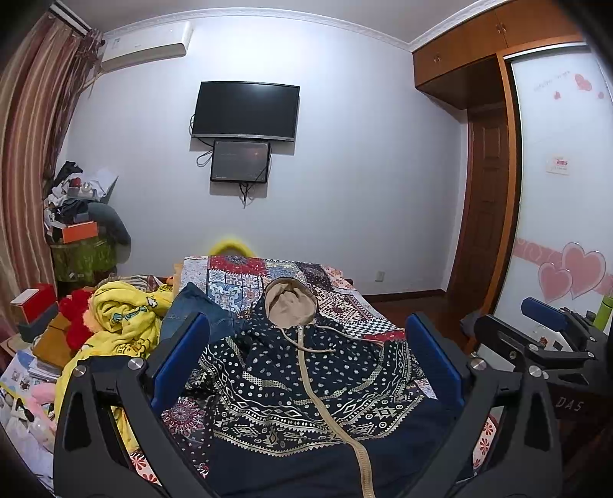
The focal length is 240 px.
Q: Given the point at (x=230, y=177) and the bed at (x=245, y=276), return the one farther from the camera.
A: the point at (x=230, y=177)
Q: How much extra depth does the point at (x=389, y=313) have over the point at (x=204, y=230) (centimeters)?
A: Around 29 centimeters deeper.
Q: Which of the hoodie at (x=307, y=383) and the point at (x=228, y=109) is the camera farther from?
A: The point at (x=228, y=109) is the farther one.
Q: What distance is the point at (x=379, y=277) from the camera at (centimeters)?
A: 192 centimeters, roughly.
Q: I'd like the distance from the camera to the point at (x=280, y=404). Answer in centimeters.
A: I'd estimate 30 centimeters.
Q: Under 200 centimeters from the camera, the point at (x=274, y=52)? Reply YES or NO.
A: YES
